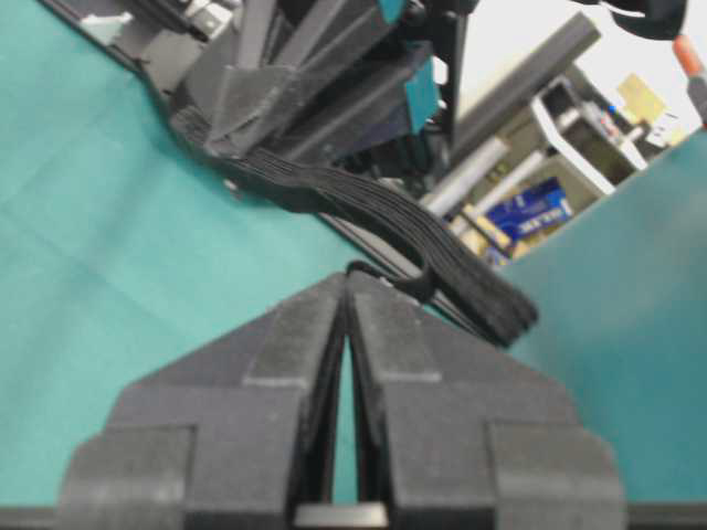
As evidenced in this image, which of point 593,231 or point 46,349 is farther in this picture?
point 593,231

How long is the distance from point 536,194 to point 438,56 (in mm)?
3042

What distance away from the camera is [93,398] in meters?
0.380

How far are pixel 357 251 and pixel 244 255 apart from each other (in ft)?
0.601

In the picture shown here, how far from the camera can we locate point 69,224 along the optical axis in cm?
45.2

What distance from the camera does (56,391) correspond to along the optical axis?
1.201ft

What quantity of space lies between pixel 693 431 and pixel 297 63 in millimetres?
463

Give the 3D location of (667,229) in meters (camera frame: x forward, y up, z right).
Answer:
(0.717, 0.047, 0.320)

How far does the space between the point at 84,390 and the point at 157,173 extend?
0.230m

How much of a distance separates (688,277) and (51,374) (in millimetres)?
541

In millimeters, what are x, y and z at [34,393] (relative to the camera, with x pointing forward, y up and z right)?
(356, -58, -156)

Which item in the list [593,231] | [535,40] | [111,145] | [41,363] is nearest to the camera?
[41,363]

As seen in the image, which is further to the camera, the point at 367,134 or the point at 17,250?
the point at 17,250

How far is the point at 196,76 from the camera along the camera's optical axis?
635 millimetres

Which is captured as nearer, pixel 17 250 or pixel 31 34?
pixel 17 250

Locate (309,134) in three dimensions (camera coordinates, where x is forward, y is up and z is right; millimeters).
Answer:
(228, 45, -12)

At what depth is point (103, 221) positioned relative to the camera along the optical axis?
0.478m

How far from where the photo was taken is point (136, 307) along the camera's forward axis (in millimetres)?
448

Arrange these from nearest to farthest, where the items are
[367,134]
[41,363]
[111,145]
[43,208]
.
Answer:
[367,134], [41,363], [43,208], [111,145]

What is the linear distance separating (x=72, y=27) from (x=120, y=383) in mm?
360

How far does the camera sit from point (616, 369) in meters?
0.644

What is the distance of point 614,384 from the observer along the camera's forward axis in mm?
634

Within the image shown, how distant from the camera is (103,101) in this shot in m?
0.571
